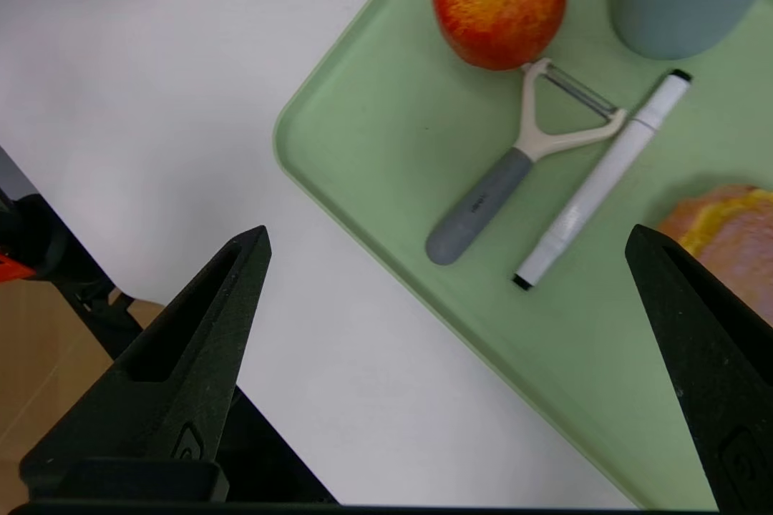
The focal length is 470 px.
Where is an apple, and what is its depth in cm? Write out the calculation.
Position in the image: (499, 31)
Opposite edges: (443, 35), (554, 35)
Apparent size = 554 − 443 = 111 px
True size ≈ 6.2 cm
Depth = focal length × true size / apparent size = 470 × 6.2 / 111 = 26.3 cm
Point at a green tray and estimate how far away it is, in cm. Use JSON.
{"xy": [398, 126], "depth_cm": 31.9}
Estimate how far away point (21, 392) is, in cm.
124.8
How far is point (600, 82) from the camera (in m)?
0.286
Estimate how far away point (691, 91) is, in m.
0.272
